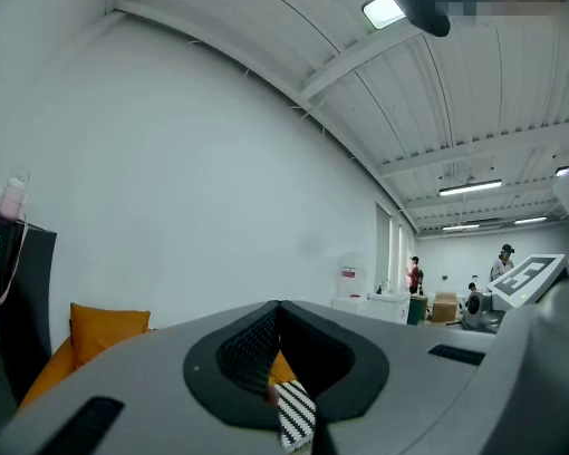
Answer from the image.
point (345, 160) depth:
225.5 cm.
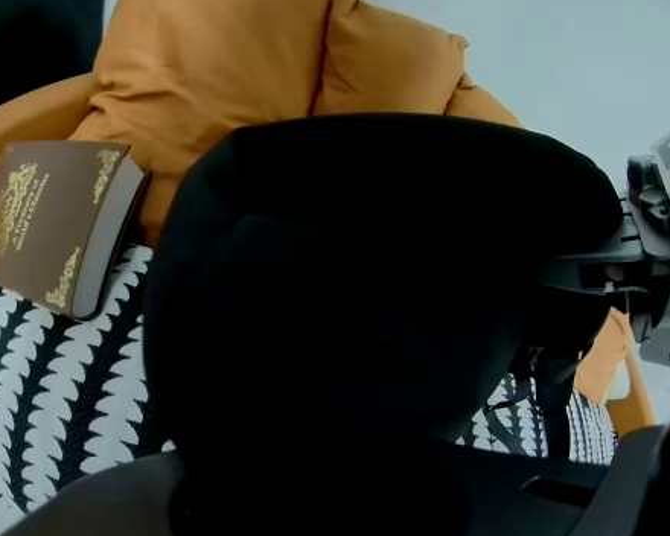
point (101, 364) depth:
12.4 cm.
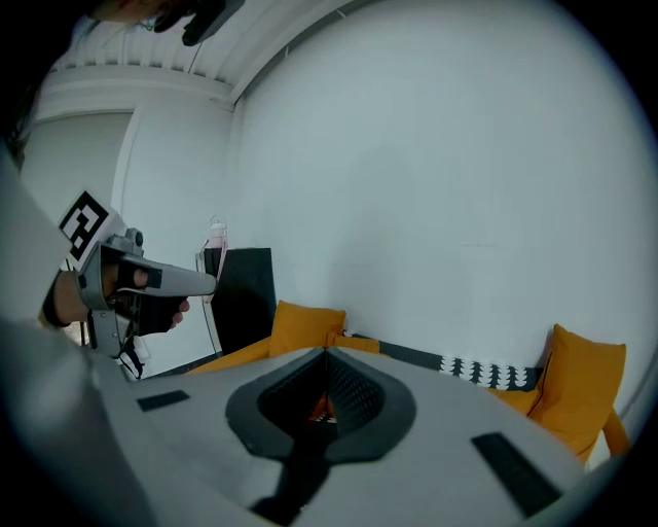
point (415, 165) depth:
40.6 cm.
